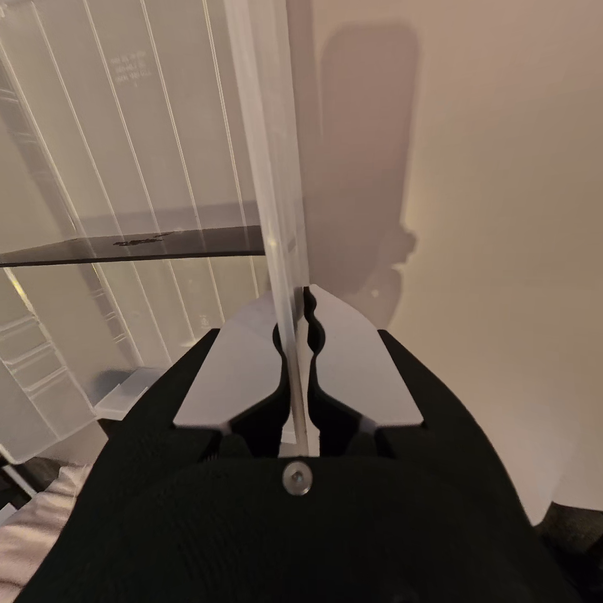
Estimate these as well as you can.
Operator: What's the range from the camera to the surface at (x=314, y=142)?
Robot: 14.6 cm
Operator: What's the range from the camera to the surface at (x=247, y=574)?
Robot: 3.9 cm
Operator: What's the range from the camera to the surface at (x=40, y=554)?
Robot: 39.1 cm
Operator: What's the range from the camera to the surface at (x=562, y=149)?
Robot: 12.6 cm
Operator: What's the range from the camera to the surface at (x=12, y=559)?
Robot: 38.4 cm
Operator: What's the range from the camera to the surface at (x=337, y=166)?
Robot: 14.9 cm
